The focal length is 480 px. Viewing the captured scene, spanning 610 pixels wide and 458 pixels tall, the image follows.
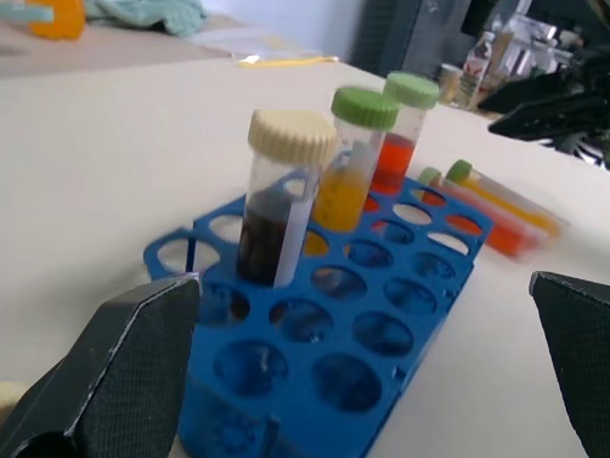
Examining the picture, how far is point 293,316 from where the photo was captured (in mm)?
214

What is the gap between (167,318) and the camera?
0.08 m

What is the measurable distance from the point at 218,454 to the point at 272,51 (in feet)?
2.29

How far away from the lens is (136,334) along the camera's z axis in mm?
71

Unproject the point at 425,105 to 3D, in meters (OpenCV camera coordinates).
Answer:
(0.075, -0.076, 0.296)

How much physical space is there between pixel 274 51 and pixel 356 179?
1.911ft

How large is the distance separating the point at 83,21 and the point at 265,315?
0.56m

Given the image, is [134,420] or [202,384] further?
[202,384]

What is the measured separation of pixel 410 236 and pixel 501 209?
0.14 m

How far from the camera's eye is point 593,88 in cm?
34.3

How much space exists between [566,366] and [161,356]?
0.235ft

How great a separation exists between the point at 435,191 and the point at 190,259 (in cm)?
19.2

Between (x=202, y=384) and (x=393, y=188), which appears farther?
(x=393, y=188)

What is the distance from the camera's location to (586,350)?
7.8 centimetres

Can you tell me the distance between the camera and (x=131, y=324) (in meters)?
0.07

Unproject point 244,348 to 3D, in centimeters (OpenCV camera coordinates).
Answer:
(-2.4, 4.7, 18.8)

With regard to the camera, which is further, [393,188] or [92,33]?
[92,33]

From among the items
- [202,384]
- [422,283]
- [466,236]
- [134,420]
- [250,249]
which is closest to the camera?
[134,420]

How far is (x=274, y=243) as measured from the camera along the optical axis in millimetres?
205

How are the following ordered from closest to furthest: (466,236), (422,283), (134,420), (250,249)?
(134,420), (250,249), (422,283), (466,236)

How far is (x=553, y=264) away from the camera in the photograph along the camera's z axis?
392 mm

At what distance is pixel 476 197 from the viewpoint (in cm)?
40.2

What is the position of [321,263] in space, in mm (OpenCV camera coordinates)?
(8, 17, 243)
